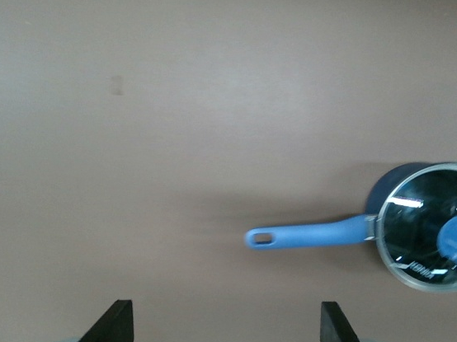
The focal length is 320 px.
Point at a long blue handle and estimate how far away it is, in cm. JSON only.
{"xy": [349, 231], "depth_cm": 41.8}
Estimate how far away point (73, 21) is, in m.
0.48
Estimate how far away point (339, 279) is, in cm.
51.7
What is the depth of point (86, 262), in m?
0.54
